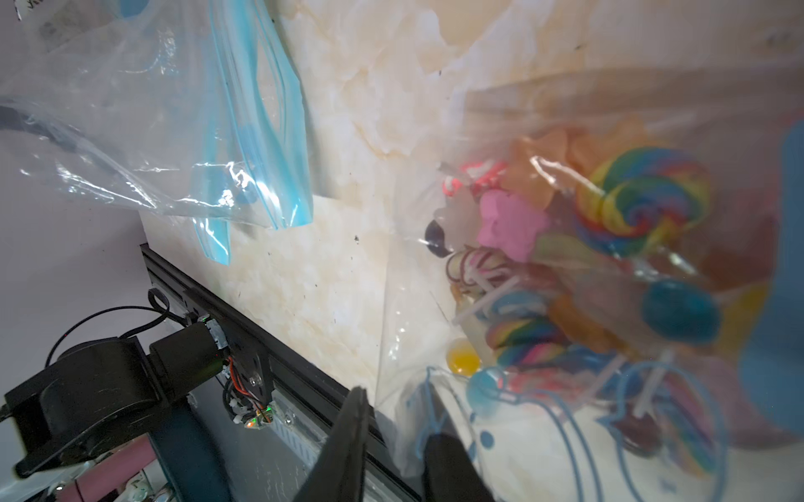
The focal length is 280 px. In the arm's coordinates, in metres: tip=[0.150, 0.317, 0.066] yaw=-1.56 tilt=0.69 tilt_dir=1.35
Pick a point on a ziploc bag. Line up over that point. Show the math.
Ziploc bag: pixel (194, 93)
Where the gripper would land: (461, 332)
Offset right in the image ≈ -0.172 m
Offset up in the image ≈ 0.106 m
Image right, in the arm's axes = (cos(yaw), sin(yaw)) = (cos(-1.56), sin(-1.56)) = (0.011, -1.000)
Image up, in the arm's axes = (-sin(yaw), cos(yaw)) = (1.000, 0.011)
Move = offset right × image right + offset up × image up = -0.172 × (0.011, -1.000) + 0.106 × (1.000, 0.011) = (0.104, 0.173) m
New position = tip + move = (0.150, 0.317) + (0.104, 0.173) = (0.254, 0.490) m
Length of the move = √(0.104² + 0.173²) = 0.202 m
Already lined up (within 0.02 m)? 0.202 ≥ 0.02, so no
